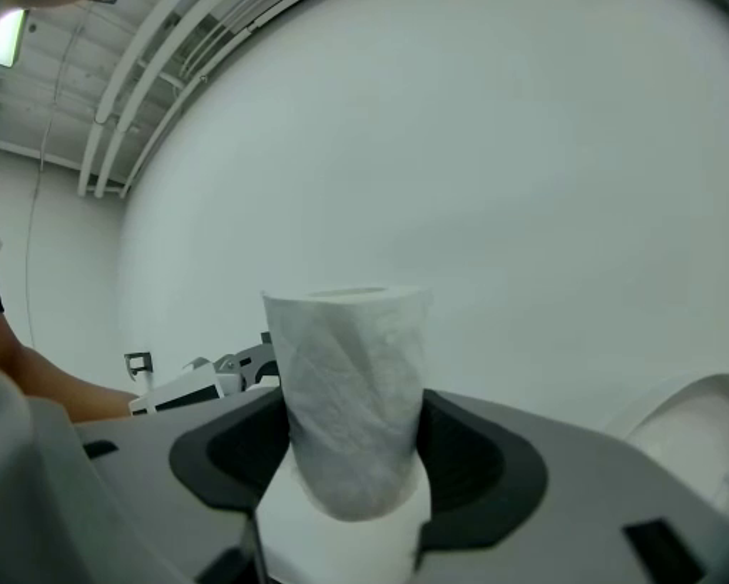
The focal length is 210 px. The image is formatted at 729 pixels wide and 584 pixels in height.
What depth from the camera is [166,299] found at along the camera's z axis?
2.105 ft

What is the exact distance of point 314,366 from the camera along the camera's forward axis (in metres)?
0.080

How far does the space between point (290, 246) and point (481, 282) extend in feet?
1.074

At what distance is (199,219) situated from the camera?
1.828 feet

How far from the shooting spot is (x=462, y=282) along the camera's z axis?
27.2 cm

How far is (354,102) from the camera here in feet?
1.139

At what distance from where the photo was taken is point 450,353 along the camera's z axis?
276 millimetres

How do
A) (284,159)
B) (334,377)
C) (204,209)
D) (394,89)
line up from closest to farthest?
(334,377) < (394,89) < (284,159) < (204,209)

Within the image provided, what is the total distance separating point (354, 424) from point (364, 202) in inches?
12.60

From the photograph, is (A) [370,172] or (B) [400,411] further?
(A) [370,172]

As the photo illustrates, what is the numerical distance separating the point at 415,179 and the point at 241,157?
1.647 ft

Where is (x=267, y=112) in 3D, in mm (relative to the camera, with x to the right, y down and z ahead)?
(-268, -508, 459)

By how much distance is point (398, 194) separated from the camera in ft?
1.015

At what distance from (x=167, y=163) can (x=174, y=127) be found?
14.99 inches

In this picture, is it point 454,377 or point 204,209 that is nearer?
point 454,377

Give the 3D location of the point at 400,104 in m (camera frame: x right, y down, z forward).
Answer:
(0.070, -0.335, 0.310)

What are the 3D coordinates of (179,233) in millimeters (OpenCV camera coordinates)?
(-685, -212, 620)

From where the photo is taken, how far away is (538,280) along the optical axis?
9.22 inches

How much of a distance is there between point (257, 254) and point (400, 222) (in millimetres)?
308

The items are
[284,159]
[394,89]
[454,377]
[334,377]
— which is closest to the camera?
[334,377]

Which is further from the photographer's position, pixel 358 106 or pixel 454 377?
pixel 358 106

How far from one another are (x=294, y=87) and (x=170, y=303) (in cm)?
82.6

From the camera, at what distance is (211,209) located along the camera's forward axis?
0.525 metres
